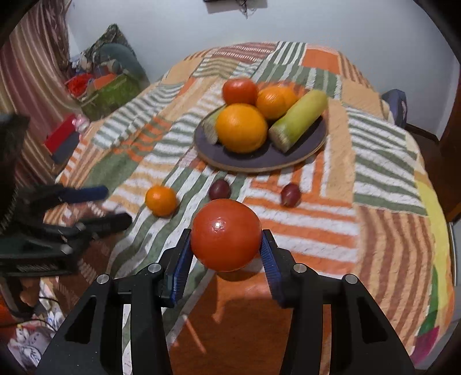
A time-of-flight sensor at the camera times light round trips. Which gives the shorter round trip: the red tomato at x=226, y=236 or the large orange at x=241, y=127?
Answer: the red tomato
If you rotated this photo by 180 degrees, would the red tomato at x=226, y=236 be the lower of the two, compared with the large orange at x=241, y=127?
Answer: no
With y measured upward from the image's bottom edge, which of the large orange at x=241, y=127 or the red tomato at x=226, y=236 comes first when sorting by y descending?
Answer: the large orange
